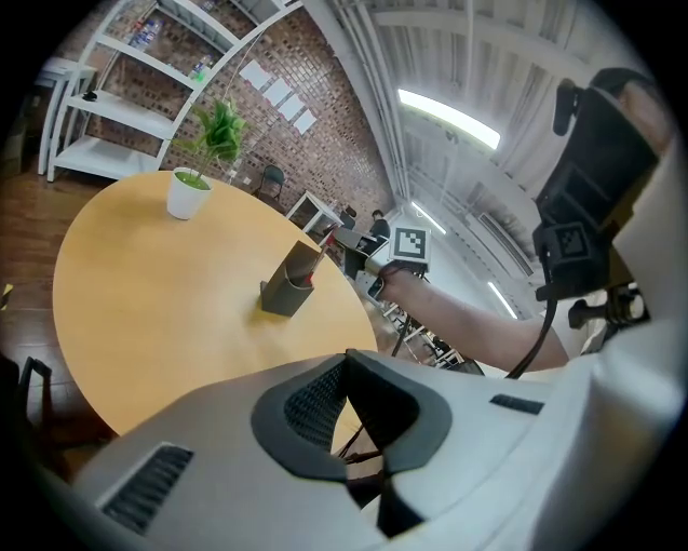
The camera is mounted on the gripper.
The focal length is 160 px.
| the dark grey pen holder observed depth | 1.1 ft |
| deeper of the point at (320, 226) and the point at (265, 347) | The point at (320, 226) |
